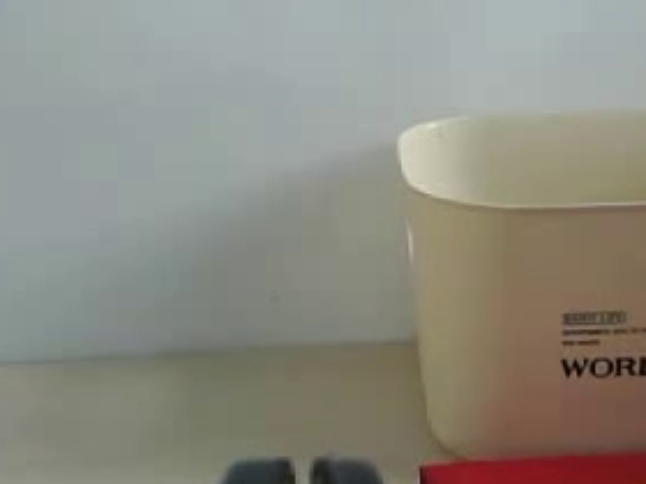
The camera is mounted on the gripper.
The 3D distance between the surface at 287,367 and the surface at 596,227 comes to 238 millimeters.
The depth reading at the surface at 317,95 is 671 millimeters.
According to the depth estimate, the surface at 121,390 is 670 millimeters from the camera.
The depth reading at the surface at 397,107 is 677 millimeters.
